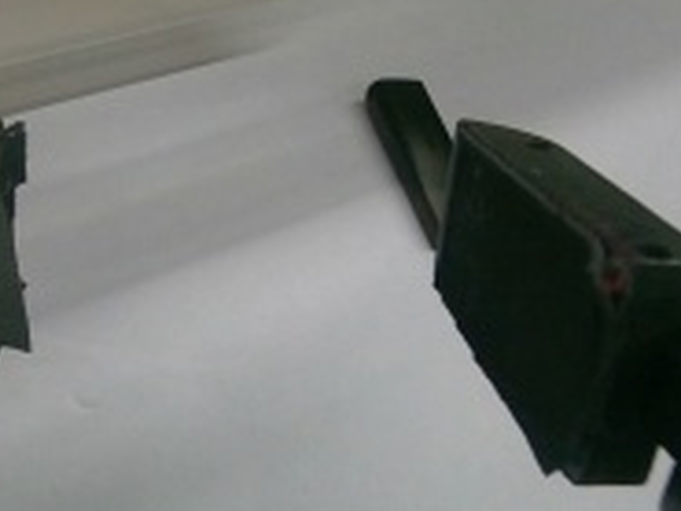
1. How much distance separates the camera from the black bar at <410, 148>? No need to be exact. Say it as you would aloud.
Two hundred twenty-seven millimetres.
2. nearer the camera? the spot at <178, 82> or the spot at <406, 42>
The spot at <178, 82>.
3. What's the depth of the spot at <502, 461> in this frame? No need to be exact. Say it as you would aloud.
One hundred seventy-six millimetres.
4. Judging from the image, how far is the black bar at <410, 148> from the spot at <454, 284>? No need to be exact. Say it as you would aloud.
One hundred twenty millimetres.
